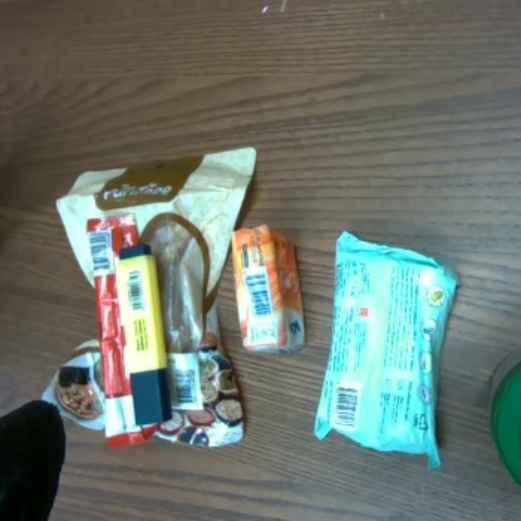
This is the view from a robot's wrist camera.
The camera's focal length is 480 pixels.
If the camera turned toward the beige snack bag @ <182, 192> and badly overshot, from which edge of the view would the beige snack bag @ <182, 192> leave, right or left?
right
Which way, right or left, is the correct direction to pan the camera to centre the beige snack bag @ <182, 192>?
left
